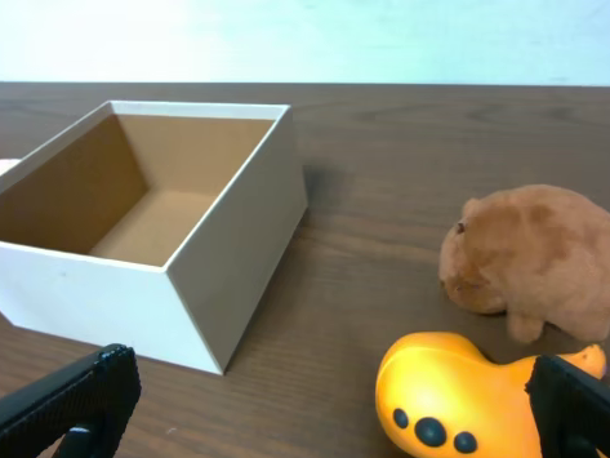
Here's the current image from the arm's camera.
**How far is the yellow toy at 453,398 from the fingertips, broken down into sideways, up-down and forward-back, in m? Digits only. Positive means right and up and forward.**
+0.05, -0.07, +0.07

